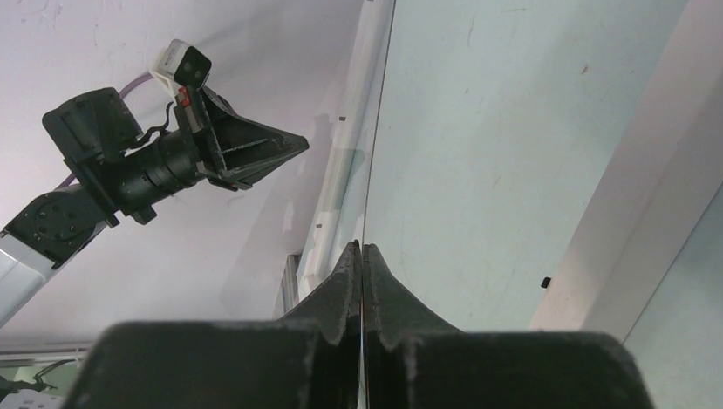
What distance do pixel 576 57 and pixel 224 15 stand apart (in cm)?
42.8

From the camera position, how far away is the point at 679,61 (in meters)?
0.10

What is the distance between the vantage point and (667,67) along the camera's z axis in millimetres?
103

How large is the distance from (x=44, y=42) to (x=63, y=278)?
0.41 meters

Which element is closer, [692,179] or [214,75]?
[692,179]

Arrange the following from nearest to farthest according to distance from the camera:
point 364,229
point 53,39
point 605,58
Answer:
point 605,58 < point 364,229 < point 53,39

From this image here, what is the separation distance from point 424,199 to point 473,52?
0.10 metres

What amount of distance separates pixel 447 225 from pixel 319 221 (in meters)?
0.23

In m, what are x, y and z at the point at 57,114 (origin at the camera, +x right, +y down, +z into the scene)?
(-0.283, -0.084, 0.351)

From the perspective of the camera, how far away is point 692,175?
0.10m

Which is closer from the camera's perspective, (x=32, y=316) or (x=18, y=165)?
(x=18, y=165)

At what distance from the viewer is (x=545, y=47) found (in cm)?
17.7

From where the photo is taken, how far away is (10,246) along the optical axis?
1.149 feet

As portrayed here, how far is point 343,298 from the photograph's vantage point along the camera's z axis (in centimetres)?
8.8

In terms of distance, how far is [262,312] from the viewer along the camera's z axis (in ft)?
2.71

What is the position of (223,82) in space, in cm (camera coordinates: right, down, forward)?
(-18.5, -16.4, 50.7)

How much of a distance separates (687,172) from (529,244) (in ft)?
0.25

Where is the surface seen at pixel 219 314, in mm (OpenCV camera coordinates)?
(-302, 234, 799)

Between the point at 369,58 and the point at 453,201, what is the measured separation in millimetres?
207

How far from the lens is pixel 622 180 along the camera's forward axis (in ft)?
0.36

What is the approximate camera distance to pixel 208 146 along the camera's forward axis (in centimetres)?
36.5

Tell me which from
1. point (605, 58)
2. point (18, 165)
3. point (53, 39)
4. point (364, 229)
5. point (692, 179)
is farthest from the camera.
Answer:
point (18, 165)
